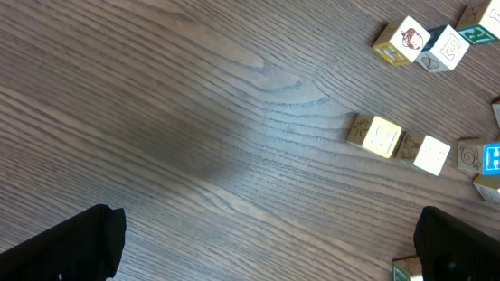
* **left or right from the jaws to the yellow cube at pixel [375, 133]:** Right
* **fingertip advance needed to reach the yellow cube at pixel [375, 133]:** 158 mm
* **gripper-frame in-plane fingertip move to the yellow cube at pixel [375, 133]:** 104 mm to the right; 54 mm down
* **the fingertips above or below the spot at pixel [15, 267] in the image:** Above
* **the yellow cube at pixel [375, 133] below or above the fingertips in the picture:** Above
